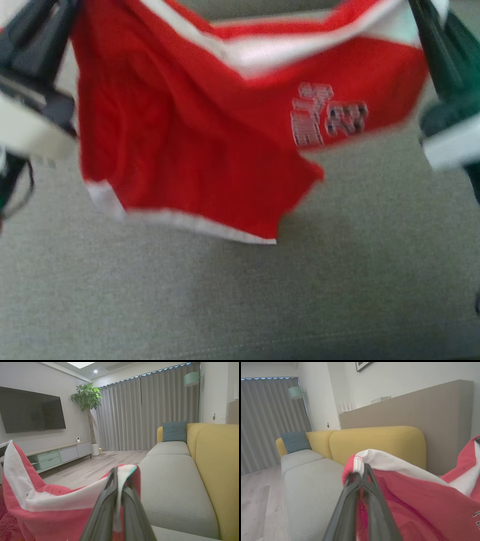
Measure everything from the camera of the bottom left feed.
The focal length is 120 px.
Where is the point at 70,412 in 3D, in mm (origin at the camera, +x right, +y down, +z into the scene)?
(-1278, -1016, 3228)

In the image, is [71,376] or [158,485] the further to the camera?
[71,376]

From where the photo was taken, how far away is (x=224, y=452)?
0.56m

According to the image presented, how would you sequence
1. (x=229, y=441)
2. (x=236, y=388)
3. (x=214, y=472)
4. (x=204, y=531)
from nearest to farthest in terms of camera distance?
(x=204, y=531)
(x=229, y=441)
(x=214, y=472)
(x=236, y=388)

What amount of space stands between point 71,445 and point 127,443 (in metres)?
1.86

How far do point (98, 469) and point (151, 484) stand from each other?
174.7cm

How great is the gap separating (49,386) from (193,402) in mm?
3433

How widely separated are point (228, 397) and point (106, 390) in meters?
3.40

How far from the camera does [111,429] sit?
13.706 ft

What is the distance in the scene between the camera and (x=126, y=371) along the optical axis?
365.2 centimetres

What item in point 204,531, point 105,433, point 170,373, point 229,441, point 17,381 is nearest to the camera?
point 204,531

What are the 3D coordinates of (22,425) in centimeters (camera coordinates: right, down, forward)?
(-170.5, -45.8, 212.5)

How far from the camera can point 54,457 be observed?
2.38m

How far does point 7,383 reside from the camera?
199.8 cm

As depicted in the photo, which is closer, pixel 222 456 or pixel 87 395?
pixel 222 456

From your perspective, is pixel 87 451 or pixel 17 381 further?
pixel 87 451

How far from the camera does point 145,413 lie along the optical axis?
3669mm

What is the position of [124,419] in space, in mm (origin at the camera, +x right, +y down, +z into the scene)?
(143, -991, 3950)

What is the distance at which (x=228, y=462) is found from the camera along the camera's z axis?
491 millimetres

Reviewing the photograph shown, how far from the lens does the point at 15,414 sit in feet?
6.68

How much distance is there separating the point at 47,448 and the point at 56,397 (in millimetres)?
1168

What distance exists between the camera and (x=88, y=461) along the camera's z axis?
3177 millimetres

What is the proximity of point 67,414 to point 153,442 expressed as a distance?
2.48 m
